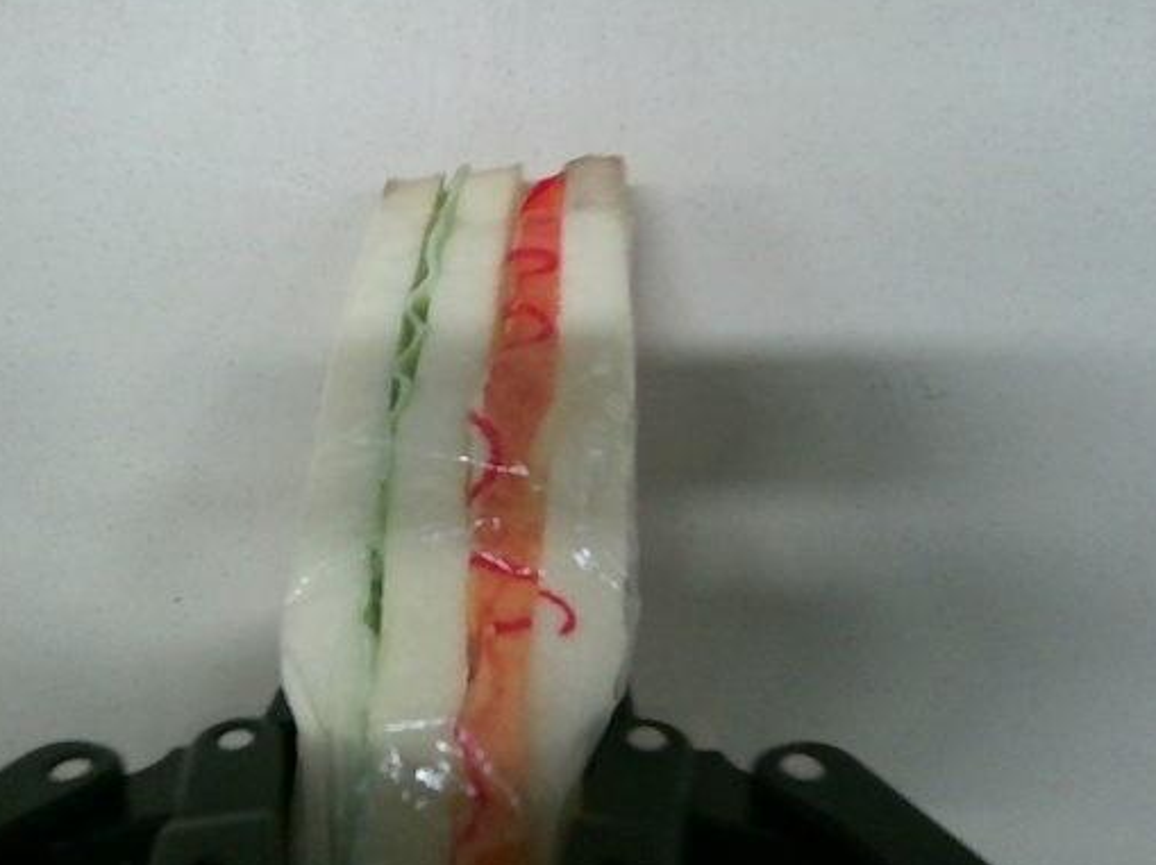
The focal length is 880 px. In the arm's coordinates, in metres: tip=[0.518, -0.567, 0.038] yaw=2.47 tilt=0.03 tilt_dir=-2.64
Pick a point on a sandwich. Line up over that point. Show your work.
Sandwich: at (473, 532)
Where the gripper would land: (470, 663)
Error right in the picture ≈ 0.004 m
Error up in the picture ≈ 0.037 m
Picture right, in the arm's axes = (cos(yaw), sin(yaw)) = (cos(2.47), sin(2.47)) = (-0.783, 0.622)
Picture up, in the arm's axes = (-sin(yaw), cos(yaw)) = (-0.622, -0.783)
Move = error right · picture right + error up · picture up = 0.004 · (-0.783, 0.622) + 0.037 · (-0.622, -0.783) = (-0.026, -0.026) m
Goal = tip + move = (0.518, -0.567) + (-0.026, -0.026) = (0.492, -0.593) m
Length of the move = √((-0.026)² + (-0.026)²) = 0.037 m
Lined up before moving (within 0.02 m)? 0.037 ≥ 0.02, so no
